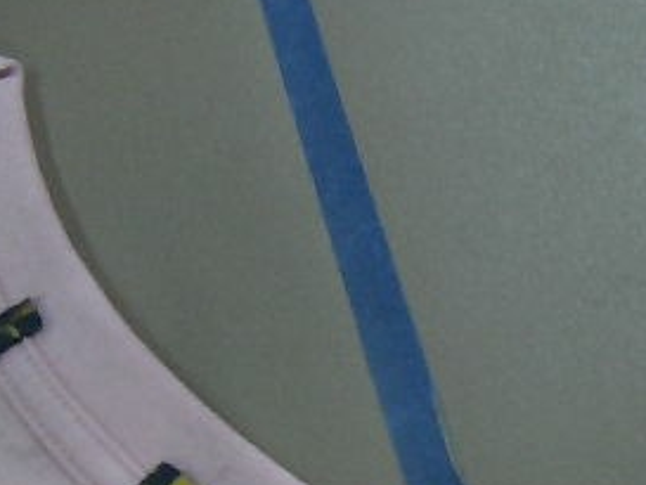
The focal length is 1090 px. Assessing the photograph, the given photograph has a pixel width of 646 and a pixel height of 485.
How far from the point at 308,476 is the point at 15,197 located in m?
0.09

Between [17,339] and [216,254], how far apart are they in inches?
1.55

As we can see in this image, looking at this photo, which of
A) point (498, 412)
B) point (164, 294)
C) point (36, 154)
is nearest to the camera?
point (498, 412)

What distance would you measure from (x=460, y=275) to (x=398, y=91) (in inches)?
1.67

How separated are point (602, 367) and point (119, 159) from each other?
10.4cm

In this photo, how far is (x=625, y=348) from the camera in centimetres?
18.4

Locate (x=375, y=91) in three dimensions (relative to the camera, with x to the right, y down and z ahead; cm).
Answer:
(1.0, -3.0, 21.9)

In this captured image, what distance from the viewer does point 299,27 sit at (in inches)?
9.06

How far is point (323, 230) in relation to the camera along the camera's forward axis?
0.21m

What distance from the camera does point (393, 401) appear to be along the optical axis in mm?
190

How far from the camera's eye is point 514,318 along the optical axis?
7.53 inches

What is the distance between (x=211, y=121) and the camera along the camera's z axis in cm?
22.5

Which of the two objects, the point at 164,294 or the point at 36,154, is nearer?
the point at 164,294

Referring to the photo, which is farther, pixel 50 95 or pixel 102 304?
pixel 50 95

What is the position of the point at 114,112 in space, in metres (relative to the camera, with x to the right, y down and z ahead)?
(-0.041, -0.026, 0.231)

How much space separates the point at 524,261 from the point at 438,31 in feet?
0.18

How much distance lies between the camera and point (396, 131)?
21.4 centimetres

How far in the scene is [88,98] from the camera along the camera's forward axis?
0.23 m

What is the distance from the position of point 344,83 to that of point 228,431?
7.3 cm

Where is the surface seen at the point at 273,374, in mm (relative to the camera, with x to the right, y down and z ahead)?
(-9, 24, 197)

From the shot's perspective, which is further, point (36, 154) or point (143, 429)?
point (36, 154)

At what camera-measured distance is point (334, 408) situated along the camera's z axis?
192 millimetres

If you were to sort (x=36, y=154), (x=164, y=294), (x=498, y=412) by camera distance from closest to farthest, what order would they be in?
(x=498, y=412) < (x=164, y=294) < (x=36, y=154)
